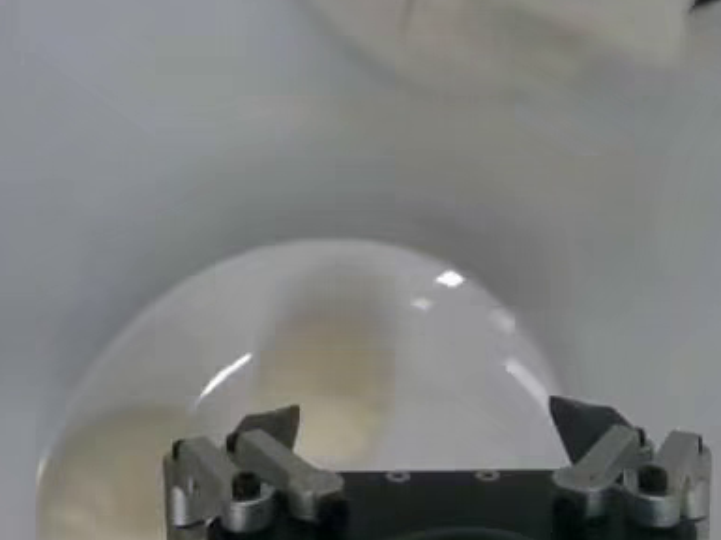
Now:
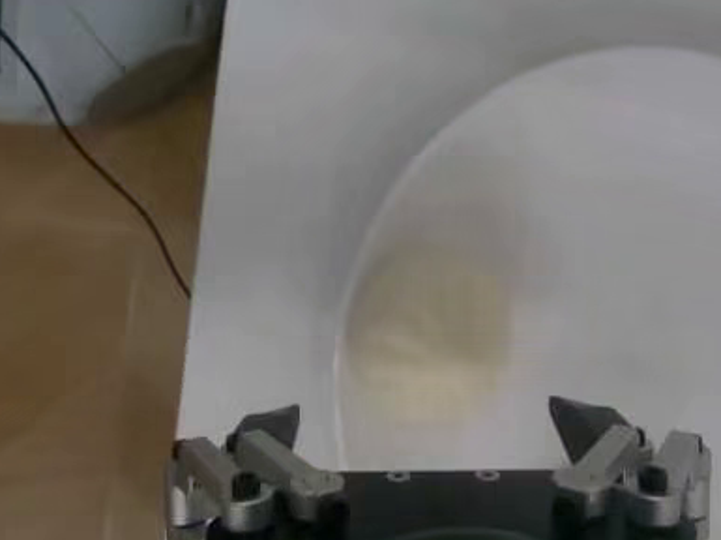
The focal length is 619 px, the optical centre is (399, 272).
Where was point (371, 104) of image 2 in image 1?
[85, 281]
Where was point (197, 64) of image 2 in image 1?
hidden
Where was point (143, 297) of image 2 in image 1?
out of view
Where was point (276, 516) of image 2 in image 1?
on the gripper
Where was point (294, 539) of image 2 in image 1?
on the gripper
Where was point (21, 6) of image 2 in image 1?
out of view
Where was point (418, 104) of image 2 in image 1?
[130, 281]
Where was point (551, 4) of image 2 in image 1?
[255, 197]
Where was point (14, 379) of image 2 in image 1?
out of view
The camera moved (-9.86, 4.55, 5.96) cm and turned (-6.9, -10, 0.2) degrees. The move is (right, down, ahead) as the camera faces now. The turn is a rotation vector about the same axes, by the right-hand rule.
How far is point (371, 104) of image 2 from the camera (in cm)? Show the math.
Match in image 1: (85, 281)
Lens distortion: small
With the camera's turn undone = (85, 281) rotated by (6.9, 10, -0.2) degrees = (210, 209)
Parallax in x = 210 - 371 = -161 px
Pixels from centre = 210 - 399 = -189 px
Depth = (focal length * move right - pixels from centre * move ahead) / parallax = (619 * (-9.86) - (-189) * 5.96) / (-161) = (-6103.34 - (-1126.44)) / (-161) = -4976.9 / (-161) = 30.9 cm
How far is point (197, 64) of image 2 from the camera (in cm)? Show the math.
Match in image 1: hidden, so can't triangulate
Estimated depth ~ 91.5 cm
